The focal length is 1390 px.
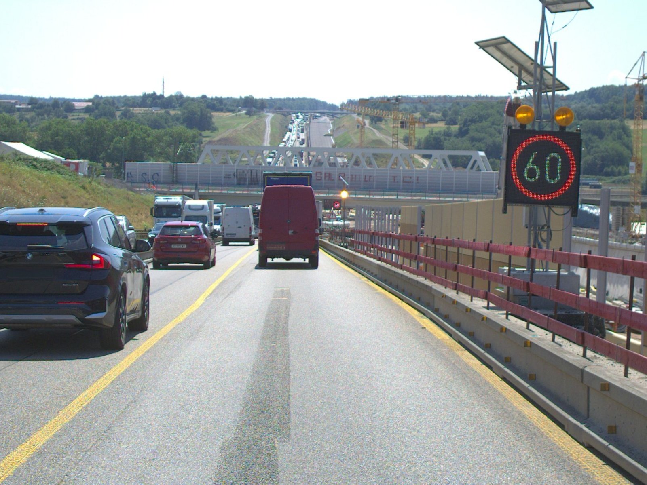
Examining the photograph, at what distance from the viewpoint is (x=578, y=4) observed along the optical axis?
86.2 feet

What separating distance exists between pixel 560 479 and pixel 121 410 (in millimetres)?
3922

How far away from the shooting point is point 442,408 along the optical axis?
1123cm

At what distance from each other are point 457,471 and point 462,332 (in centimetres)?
975

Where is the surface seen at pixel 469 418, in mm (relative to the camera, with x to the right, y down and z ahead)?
(1132, 1357, 10741)

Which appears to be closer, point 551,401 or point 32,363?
point 551,401

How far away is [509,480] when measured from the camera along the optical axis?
8.12 m

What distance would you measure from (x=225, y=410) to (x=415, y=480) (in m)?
3.05

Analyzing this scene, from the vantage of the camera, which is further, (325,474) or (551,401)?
(551,401)

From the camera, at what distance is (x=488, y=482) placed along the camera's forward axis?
322 inches

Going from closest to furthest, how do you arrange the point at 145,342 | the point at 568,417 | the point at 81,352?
the point at 568,417, the point at 81,352, the point at 145,342

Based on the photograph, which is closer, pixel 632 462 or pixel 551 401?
pixel 632 462

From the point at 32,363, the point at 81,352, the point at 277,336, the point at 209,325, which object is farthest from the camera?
the point at 209,325

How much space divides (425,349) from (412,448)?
6970 mm

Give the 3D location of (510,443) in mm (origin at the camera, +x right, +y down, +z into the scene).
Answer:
(1275, 1370, 9508)

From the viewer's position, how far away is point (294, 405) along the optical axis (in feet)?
37.0

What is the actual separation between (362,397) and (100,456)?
3523mm

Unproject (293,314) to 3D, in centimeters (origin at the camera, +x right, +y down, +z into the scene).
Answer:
(-47, 112, 2165)

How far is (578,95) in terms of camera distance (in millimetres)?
25684

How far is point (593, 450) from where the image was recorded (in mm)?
9221

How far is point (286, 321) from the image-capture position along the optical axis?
20458 millimetres

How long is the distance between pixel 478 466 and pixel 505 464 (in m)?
0.18

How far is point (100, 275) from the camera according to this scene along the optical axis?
14.6 m
